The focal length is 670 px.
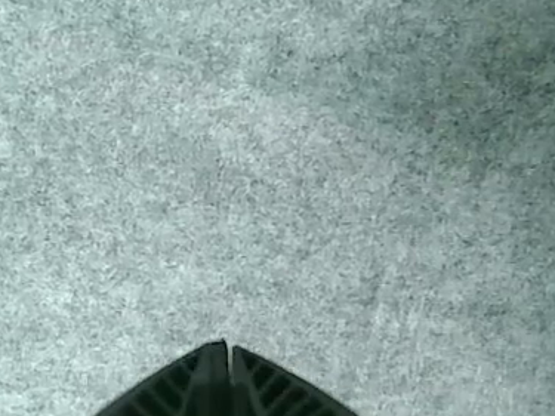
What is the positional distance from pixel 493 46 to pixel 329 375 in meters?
0.13

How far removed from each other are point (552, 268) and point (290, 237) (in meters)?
0.09

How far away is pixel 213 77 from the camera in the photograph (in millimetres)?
228

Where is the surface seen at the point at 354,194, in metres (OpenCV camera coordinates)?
(0.027, -0.005, 0.232)

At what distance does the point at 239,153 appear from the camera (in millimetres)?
232

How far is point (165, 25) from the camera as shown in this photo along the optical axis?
227 mm

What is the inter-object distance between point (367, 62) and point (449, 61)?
26 millimetres

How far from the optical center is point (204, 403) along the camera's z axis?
0.386ft

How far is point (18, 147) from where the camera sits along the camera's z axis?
235 mm

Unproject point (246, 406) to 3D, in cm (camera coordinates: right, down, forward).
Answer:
(-0.6, 3.5, 11.6)

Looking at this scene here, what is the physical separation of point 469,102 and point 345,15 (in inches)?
1.97

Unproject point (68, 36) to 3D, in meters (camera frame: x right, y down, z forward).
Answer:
(-0.070, -0.058, 0.228)

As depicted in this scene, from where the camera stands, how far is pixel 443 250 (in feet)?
0.77

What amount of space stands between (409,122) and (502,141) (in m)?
0.03

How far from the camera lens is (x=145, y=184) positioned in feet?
0.77

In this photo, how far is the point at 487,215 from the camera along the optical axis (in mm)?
231

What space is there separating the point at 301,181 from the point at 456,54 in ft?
0.21

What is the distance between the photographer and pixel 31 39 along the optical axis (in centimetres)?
22.9
